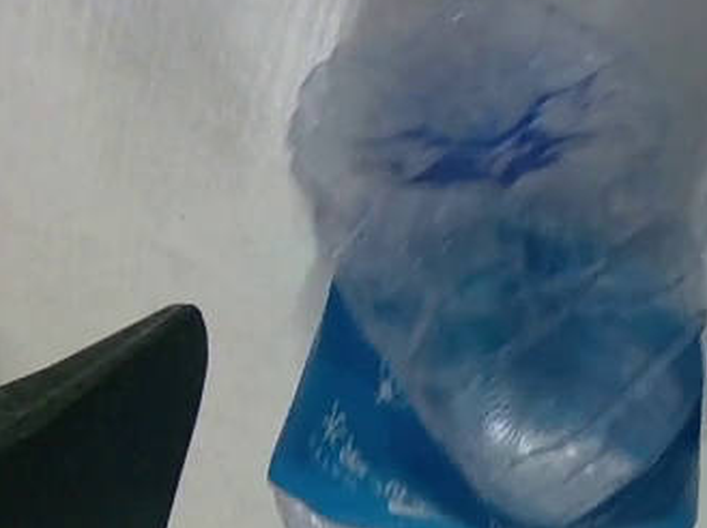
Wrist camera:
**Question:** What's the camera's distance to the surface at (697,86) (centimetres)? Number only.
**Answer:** 14.1

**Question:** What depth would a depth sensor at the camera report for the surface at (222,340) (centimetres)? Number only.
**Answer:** 21.2

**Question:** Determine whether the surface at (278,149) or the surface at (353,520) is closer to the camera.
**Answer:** surface at (353,520)

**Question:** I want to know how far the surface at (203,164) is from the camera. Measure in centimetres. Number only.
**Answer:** 18.3

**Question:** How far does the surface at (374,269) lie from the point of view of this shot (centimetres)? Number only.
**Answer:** 14.8

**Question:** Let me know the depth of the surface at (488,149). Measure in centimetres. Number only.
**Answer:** 14.5

